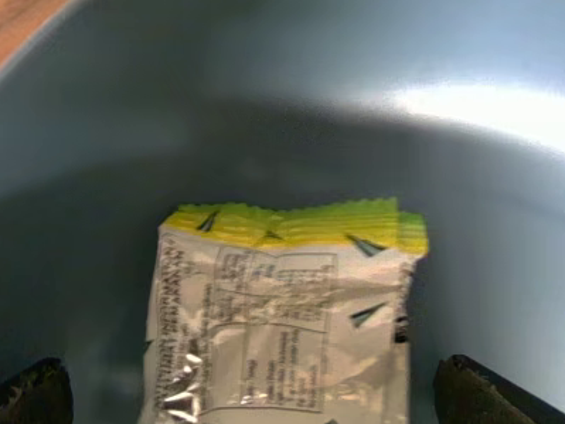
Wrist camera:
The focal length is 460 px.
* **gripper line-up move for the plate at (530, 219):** Right: 6.0 centimetres / up: 3.0 centimetres.
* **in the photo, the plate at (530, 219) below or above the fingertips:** Above.
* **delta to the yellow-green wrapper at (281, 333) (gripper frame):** Right: 0.7 centimetres / up: 1.5 centimetres / back: 0.2 centimetres.
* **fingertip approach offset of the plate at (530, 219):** 1.6 centimetres.
